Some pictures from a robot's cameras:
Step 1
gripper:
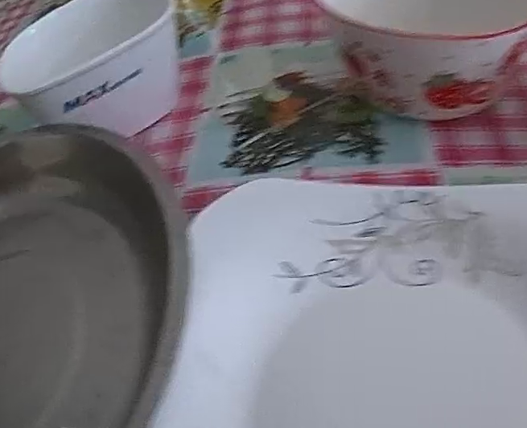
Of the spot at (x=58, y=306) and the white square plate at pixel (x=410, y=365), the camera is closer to the white square plate at pixel (x=410, y=365).
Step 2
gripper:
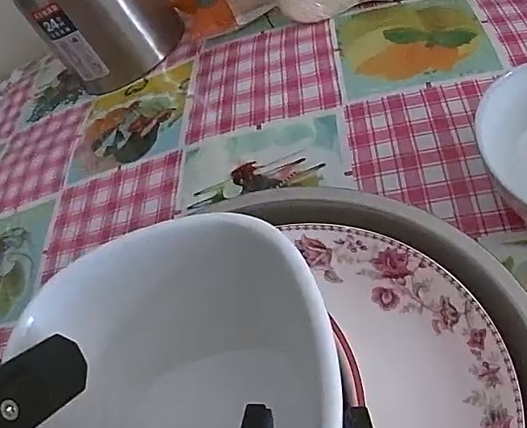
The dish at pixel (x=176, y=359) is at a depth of 16.8 cm.
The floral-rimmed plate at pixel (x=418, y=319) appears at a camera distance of 19.6 cm.
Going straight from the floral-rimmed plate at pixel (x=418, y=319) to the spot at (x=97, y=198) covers 28.0 cm.
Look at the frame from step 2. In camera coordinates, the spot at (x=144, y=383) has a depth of 16.8 cm.
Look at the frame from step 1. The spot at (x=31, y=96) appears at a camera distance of 22.9 cm.
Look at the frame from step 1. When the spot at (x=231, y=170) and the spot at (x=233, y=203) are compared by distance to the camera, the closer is the spot at (x=233, y=203).
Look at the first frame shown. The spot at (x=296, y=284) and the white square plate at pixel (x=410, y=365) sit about 5.2 cm from each other.
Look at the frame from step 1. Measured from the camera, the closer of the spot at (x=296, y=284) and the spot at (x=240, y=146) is the spot at (x=296, y=284).
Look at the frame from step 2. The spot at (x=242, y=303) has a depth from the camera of 15.1 cm.
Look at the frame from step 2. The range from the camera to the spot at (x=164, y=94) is 43.2 cm.
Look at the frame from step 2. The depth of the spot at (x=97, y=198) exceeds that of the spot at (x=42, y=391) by 27.2 cm.
